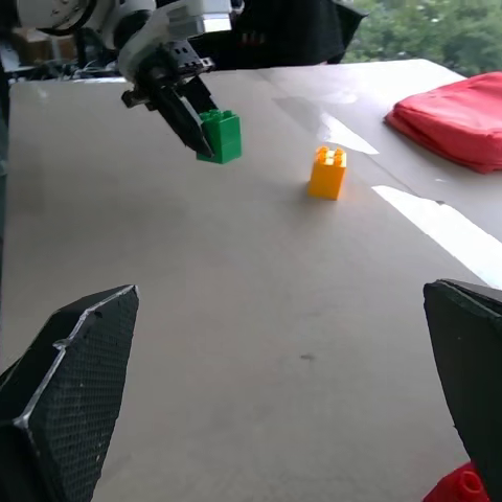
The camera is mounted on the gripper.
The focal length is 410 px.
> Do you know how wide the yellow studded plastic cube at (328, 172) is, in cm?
Something like 2.9 cm.
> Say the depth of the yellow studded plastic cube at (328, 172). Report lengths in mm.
It's about 394 mm away.
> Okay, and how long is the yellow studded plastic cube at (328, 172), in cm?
around 4.6 cm
